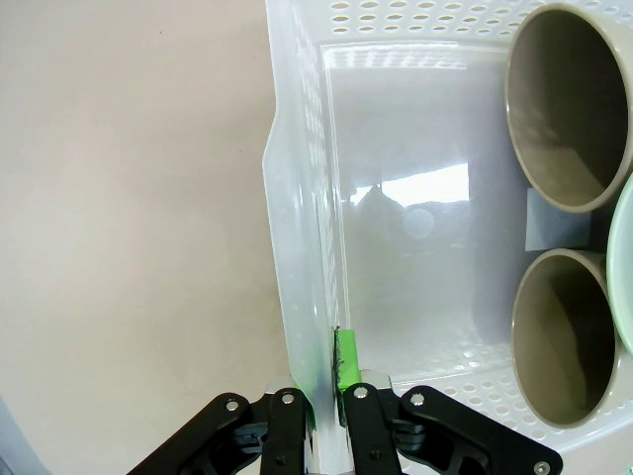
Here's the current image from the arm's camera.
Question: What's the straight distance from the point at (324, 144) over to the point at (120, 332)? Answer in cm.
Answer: Close to 17.6 centimeters.

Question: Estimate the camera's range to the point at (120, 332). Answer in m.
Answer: Somewhere near 0.212 meters.

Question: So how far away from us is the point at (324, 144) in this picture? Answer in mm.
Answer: I'd estimate 173 millimeters.

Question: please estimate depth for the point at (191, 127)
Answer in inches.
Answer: About 7.0 inches from the camera.

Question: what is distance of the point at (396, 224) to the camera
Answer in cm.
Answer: Maybe 18.9 centimeters.

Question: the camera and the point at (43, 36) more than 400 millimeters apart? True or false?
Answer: false

